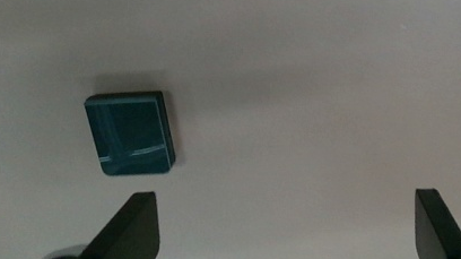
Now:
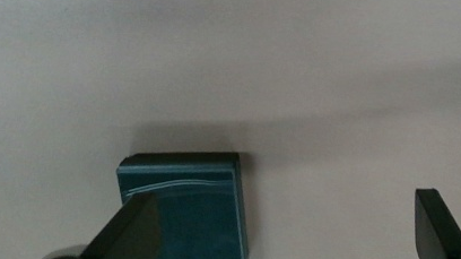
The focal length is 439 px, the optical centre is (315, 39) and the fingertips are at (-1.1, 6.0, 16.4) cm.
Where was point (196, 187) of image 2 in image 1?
[134, 112]
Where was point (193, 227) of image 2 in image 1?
[134, 138]
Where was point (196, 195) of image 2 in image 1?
[136, 117]
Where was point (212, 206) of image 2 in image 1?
[147, 125]
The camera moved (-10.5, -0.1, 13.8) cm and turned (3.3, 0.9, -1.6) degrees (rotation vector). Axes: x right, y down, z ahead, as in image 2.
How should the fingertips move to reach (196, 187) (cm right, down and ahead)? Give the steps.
In image 1: (134, 112)
Lens distortion: small
Without the rotation = (134, 112) rotated by (-3.3, -0.9, 1.6) degrees = (121, 134)
Parallax in x = 121 - 196 = -75 px
Pixels from centre = 121 - 315 = -194 px
Depth = (focal length * move right - pixels from centre * move ahead) / parallax = (439 * (-10.5) - (-194) * 13.8) / (-75) = (-4609.5 - (-2677.2)) / (-75) = -1932.3 / (-75) = 25.8 cm
Right of the camera = (x - centre x) * depth / focal length = (196 - 315) * 25.8 / 439 = -7.0 cm
Down from the camera = (y - centre y) * depth / focal length = (187 - 39) * 25.8 / 439 = 8.7 cm
From the fingertips = (right, down, depth) - fingertips = (-7.0, 8.7, 25.8) - (-1.1, 6.0, 16.4) = (-5.9, 2.7, 9.4) cm
Between the fingers? no
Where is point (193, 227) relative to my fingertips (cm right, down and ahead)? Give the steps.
In image 1: (134, 138)
Lens distortion: small
Without the rotation = (134, 138) rotated by (-3.3, -0.9, 1.6) degrees = (120, 160)
Parallax in x = 120 - 193 = -73 px
Pixels from centre = 120 - 315 = -195 px
Depth = (focal length * move right - pixels from centre * move ahead) / parallax = (439 * (-10.5) - (-195) * 13.8) / (-73) = (-4609.5 - (-2691)) / (-73) = -1918.5 / (-73) = 26.3 cm
Right of the camera: about -7.4 cm
Down from the camera: about 11.4 cm
From the fingertips = (right, down, depth) - fingertips = (-7.4, 11.4, 26.3) - (-1.1, 6.0, 16.4) = (-6.3, 5.4, 9.9) cm
Between the fingers? no
